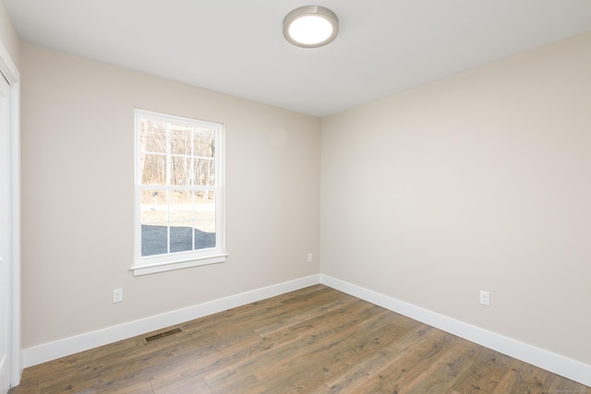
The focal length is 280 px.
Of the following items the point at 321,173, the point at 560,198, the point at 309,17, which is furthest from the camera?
the point at 321,173

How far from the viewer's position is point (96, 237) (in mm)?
2482

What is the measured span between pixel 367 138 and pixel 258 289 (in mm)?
2365

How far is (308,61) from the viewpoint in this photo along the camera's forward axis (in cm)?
248

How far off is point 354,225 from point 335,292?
38.0 inches

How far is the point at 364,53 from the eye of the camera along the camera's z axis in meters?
2.34

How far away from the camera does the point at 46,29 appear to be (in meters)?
2.01

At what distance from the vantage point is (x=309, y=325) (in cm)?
291

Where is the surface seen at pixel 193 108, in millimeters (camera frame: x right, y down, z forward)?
(-1097, -953, 3014)

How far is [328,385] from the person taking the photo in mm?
2002

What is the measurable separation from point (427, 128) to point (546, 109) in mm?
955

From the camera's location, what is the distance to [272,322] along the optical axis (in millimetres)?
2963

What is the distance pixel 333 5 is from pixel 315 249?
3164 mm

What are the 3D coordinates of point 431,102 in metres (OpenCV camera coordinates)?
(1.42, -0.98, 2.92)

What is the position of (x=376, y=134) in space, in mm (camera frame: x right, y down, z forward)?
(998, -775, 3463)

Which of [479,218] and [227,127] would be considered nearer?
[479,218]

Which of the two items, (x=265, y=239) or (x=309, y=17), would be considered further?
(x=265, y=239)

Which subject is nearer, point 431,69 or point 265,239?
point 431,69

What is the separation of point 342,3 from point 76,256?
112 inches

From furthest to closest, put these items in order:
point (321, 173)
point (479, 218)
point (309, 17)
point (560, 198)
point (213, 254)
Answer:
point (321, 173) > point (213, 254) > point (479, 218) > point (560, 198) > point (309, 17)

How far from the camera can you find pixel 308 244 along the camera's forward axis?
4125mm

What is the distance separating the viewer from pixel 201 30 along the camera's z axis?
80.0 inches

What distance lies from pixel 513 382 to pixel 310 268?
254 cm
